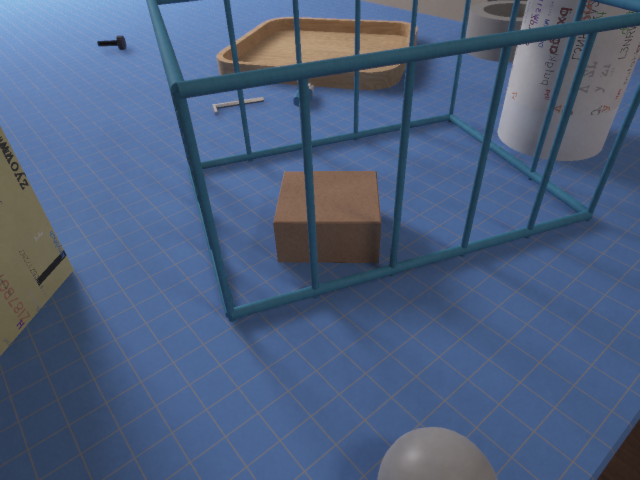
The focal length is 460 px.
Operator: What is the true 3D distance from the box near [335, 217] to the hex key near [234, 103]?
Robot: 0.274 metres
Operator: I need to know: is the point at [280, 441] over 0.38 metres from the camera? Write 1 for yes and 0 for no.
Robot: 0
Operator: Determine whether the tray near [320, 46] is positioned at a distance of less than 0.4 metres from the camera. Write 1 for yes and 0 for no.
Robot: 0
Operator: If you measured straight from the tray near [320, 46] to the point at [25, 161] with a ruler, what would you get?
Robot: 0.403 metres
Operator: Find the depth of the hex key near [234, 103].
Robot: 0.490 metres
